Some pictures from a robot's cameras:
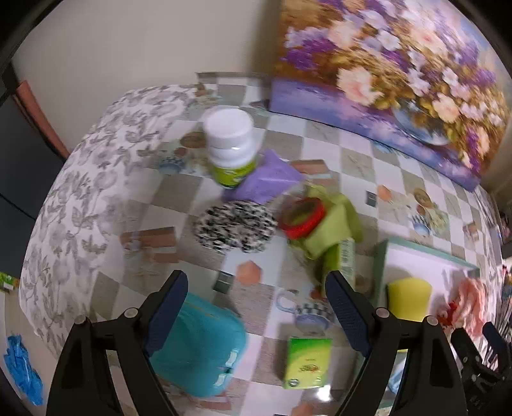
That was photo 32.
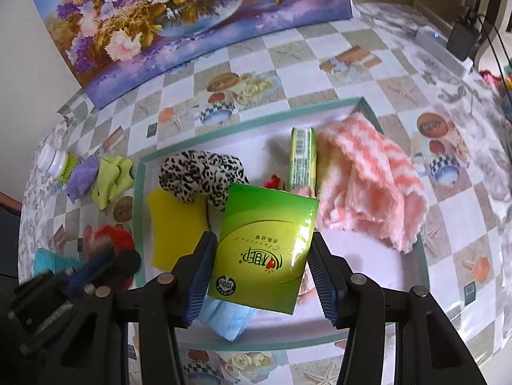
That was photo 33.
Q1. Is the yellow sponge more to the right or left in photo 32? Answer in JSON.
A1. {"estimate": "right"}

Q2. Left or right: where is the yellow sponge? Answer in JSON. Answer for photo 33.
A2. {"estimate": "left"}

